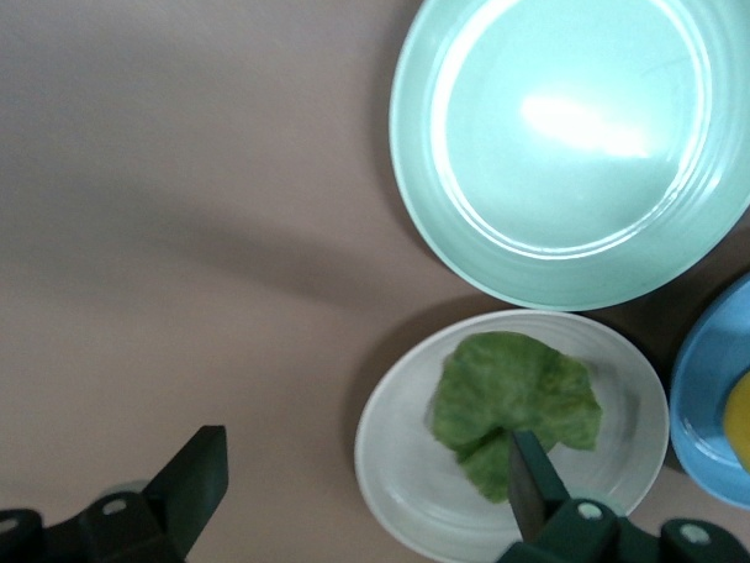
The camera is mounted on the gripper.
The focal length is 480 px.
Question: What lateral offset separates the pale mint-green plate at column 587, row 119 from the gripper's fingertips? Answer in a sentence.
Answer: The horizontal offset in the image from the tool tip to the pale mint-green plate at column 587, row 119 is 11.1 cm right.

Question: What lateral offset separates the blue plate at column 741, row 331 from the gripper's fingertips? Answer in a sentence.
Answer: The horizontal offset in the image from the tool tip to the blue plate at column 741, row 331 is 22.5 cm right.

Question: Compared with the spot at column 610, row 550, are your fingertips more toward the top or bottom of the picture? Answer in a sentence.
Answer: The fingertips are nearer the top of the picture than the spot at column 610, row 550.

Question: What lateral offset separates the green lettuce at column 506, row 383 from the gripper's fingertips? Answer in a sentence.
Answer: The horizontal offset in the image from the tool tip to the green lettuce at column 506, row 383 is 7.4 cm right.

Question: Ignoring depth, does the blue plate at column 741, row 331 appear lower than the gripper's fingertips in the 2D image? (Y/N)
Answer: N.

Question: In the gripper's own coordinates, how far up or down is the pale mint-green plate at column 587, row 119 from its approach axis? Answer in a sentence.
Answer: The TCP, moving up or down in gripper coordinates to center on the pale mint-green plate at column 587, row 119, needs to go 13.5 cm up.

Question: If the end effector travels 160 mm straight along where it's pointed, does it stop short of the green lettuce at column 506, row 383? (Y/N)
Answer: N

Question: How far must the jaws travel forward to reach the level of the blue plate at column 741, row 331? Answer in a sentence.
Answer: Ignoring sideways offset, the blue plate at column 741, row 331 is ahead of the fingertips along the gripper's pointing direction by 13.4 cm.

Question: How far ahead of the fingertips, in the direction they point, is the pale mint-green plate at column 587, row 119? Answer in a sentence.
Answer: To be level with the pale mint-green plate at column 587, row 119, the gripper must still advance 10.2 cm.

